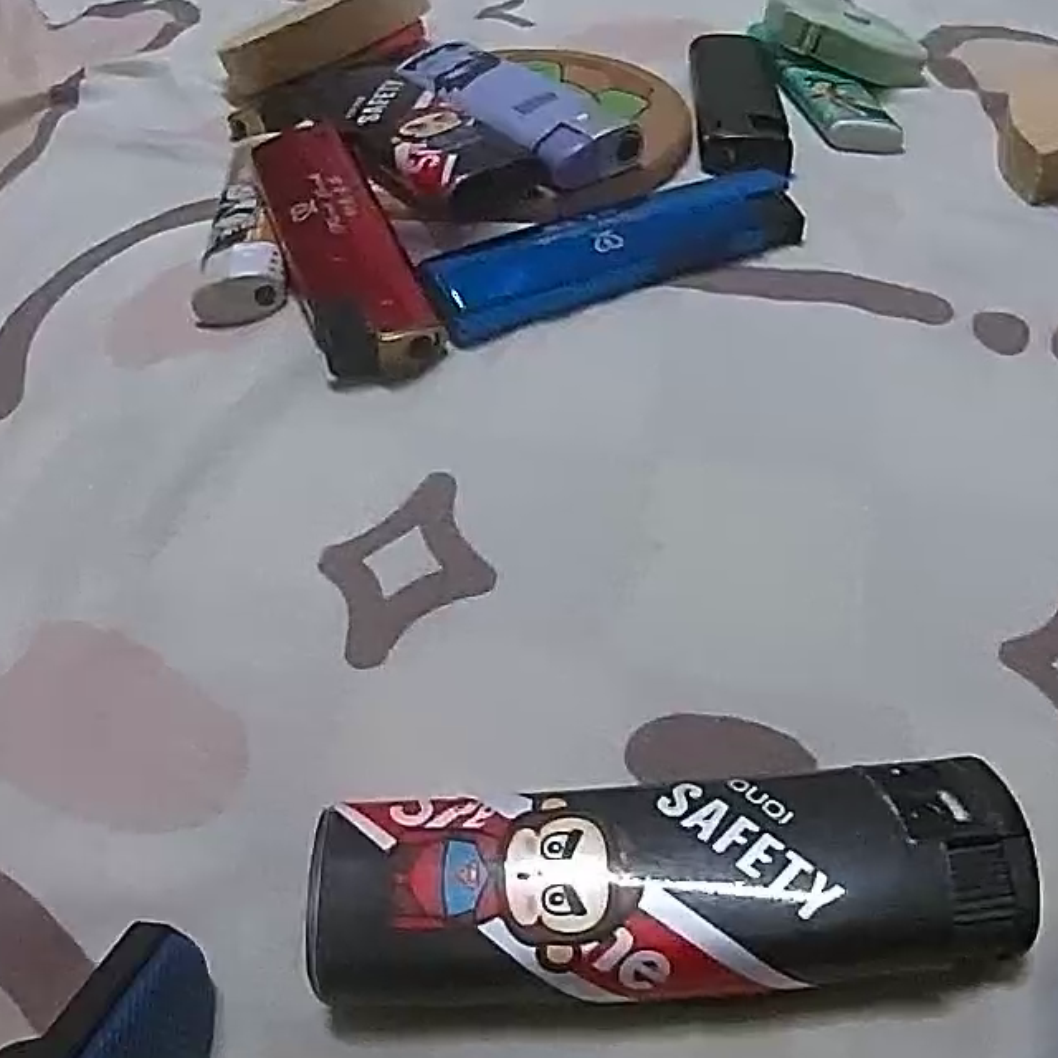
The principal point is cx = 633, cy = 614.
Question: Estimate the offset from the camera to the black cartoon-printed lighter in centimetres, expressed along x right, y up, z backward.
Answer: 0.3, -2.5, -10.5

